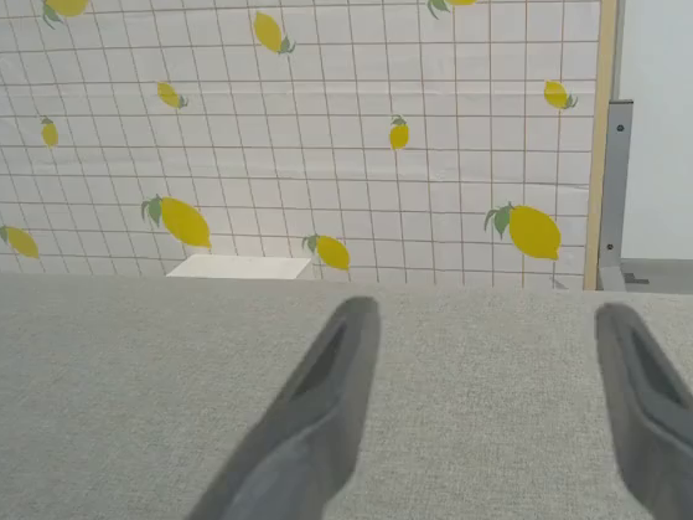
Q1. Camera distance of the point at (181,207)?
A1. approximately 112.4cm

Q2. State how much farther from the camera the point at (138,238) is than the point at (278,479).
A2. approximately 111.0cm

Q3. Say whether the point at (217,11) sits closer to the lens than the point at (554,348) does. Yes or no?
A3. no

